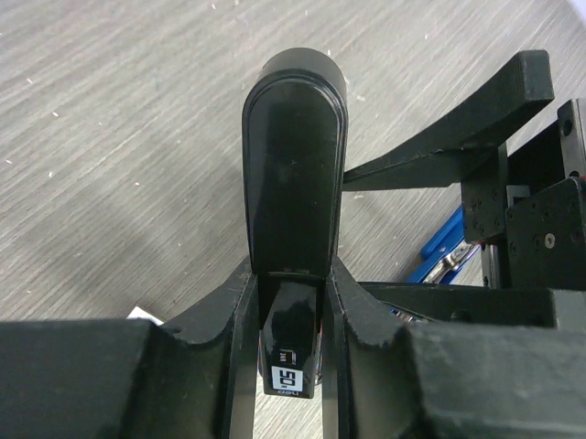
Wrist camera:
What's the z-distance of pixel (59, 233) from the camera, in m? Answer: 0.236m
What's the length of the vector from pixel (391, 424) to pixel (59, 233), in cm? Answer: 25.3cm
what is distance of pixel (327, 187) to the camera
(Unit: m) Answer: 0.097m
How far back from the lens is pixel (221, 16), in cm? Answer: 29.8cm
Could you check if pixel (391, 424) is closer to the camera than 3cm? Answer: no
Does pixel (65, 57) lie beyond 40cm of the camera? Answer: no
